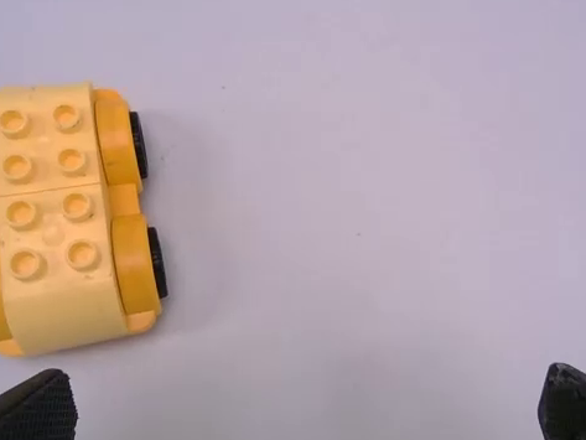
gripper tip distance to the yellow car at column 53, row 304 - 3.7 in
